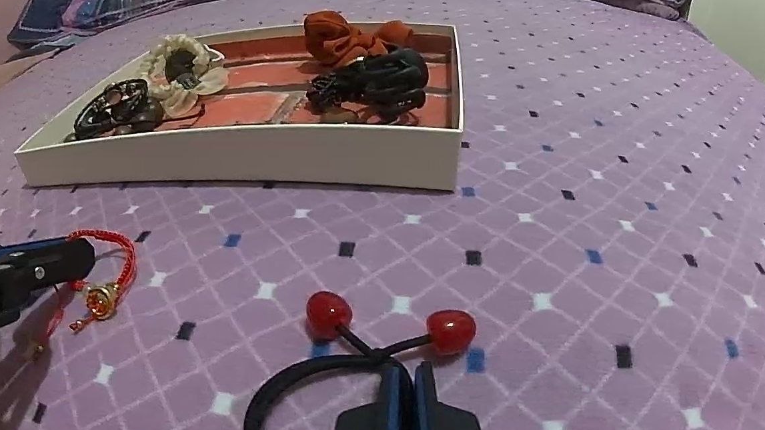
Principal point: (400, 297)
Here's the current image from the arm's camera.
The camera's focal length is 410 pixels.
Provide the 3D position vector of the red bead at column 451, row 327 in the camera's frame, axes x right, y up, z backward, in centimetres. [1.6, -1.7, -12.9]
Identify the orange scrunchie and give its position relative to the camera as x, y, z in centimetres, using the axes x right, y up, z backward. [-5.6, 19.3, -29.9]
